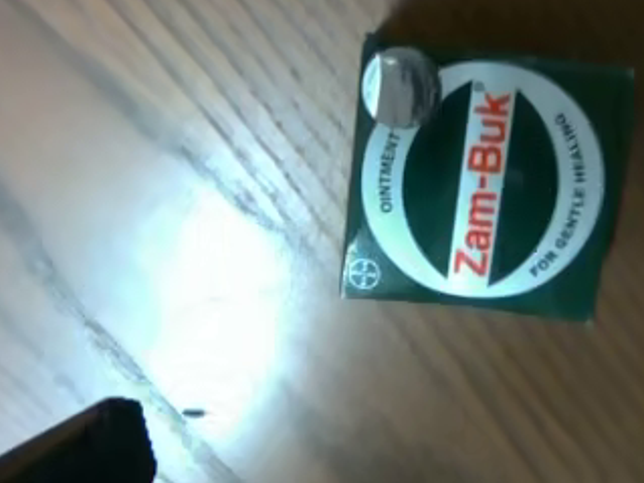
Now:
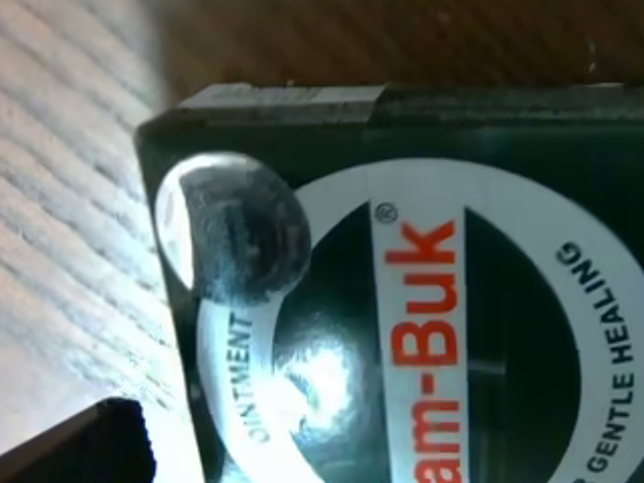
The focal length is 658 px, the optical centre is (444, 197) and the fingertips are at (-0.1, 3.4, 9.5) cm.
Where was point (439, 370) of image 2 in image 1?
[489, 175]
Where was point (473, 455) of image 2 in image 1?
[498, 229]
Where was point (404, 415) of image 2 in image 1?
[467, 200]
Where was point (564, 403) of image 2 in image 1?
[548, 202]
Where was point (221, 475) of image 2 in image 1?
[355, 234]
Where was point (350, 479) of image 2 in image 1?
[429, 239]
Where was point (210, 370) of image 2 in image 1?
[370, 164]
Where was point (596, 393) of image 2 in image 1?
[565, 198]
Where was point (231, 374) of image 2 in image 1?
[381, 167]
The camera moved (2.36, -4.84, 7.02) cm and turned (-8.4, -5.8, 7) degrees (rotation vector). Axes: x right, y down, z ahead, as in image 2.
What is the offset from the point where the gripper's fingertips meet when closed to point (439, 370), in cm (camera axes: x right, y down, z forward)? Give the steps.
Match in image 1: (489, 175)
Lens distortion: small
Without the rotation = (489, 175) rotated by (8.4, 5.8, -7) degrees = (549, 67)
Disparity in y = 67 - 370 = -303 px
Pixels from centre = 67 - 197 = -130 px
Depth = (focal length * move down - pixels from centre * move ahead) / disparity = (658 * (-4.84) - (-130) * 7.02) / (-303) = (-3184.72 - (-912.6)) / (-303) = -2272.12 / (-303) = 7.5 cm
Right of the camera = (x - centre x) * depth / focal length = (439 - 444) * 7.5 / 658 = -0.1 cm
Down from the camera = (y - centre y) * depth / focal length = (370 - 197) * 7.5 / 658 = 2.0 cm
From the fingertips = (right, down, depth) - fingertips = (-0.1, 2.0, 7.5) - (-0.1, 3.4, 9.5) = (0.0, -1.4, -2.0) cm
Between the fingers? no
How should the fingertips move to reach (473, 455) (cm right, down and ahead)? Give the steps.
Match in image 1: (498, 229)
Lens distortion: small
Without the rotation = (498, 229) rotated by (8.4, 5.8, -7) degrees = (564, 121)
Disparity in y = 121 - 455 = -334 px
Pixels from centre = 121 - 197 = -76 px
Depth = (focal length * move down - pixels from centre * move ahead) / disparity = (658 * (-4.84) - (-76) * 7.02) / (-334) = (-3184.72 - (-533.52)) / (-334) = -2651.2 / (-334) = 7.9 cm
Right of the camera = (x - centre x) * depth / focal length = (473 - 444) * 7.9 / 658 = 0.3 cm
Down from the camera = (y - centre y) * depth / focal length = (455 - 197) * 7.9 / 658 = 3.1 cm
From the fingertips = (right, down, depth) - fingertips = (0.3, 3.1, 7.9) - (-0.1, 3.4, 9.5) = (0.4, -0.3, -1.6) cm
Between the fingers? yes
